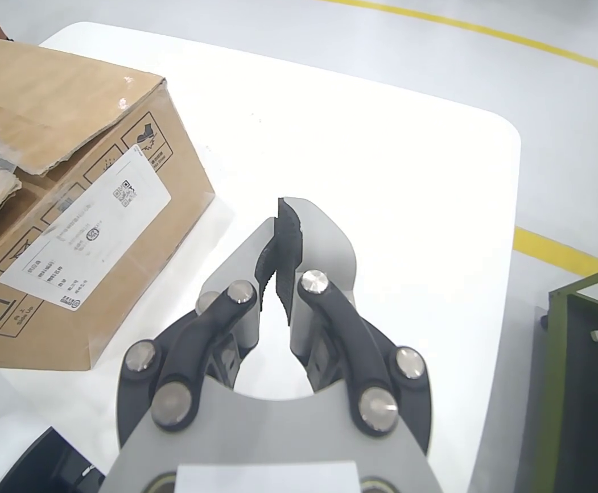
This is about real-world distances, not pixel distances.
Question: Can you measure the spot at <400, 364> to the spot at <457, 260>? No need to be exact.
Answer: approximately 28 centimetres

Question: What's the camera's distance to the white label near <86, 237>? No need to be exact.
Answer: approximately 20 centimetres

Question: distance from camera to the spot at <405, 23>? No need to be exact.
Answer: approximately 159 centimetres

Question: What is the depth value of the spot at <114, 178>? No need to be exact.
Answer: approximately 20 centimetres

Question: Camera-to-spot at <237, 266> range? No need to be exact.
Answer: approximately 10 centimetres

Question: How far does the camera sit from the spot at <457, 260>? No need to be exact.
Answer: approximately 31 centimetres

Question: Tell me the distance from the viewpoint to the spot at <562, 222>. No need to be exact.
Answer: approximately 102 centimetres

